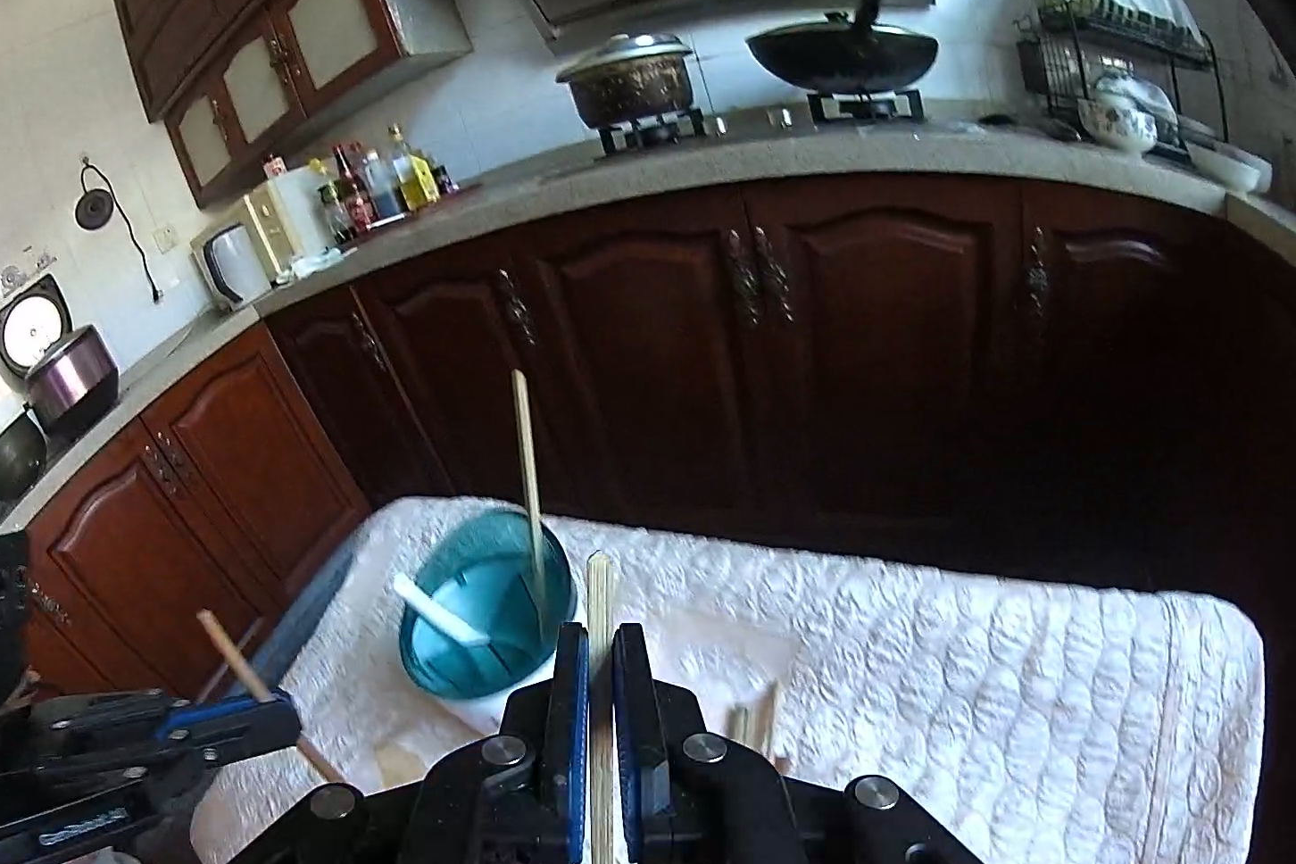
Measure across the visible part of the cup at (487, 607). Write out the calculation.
Physical span ≈ 12.7 cm
Edges: (413, 682), (557, 538)
Span in pixels = √((557 − 413)² + (682 − 538)²) = 204 px
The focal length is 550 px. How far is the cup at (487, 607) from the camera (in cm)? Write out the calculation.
Depth = focal length × physical span / span in pixels = 550 × 12.7 / 204 = 34.2 cm
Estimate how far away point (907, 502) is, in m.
0.873
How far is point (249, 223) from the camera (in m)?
1.188
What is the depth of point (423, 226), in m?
0.878
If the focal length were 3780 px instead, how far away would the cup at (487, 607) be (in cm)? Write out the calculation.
Depth = focal length × physical span / span in pixels = 3780 × 12.7 / 204 = 235.3 cm
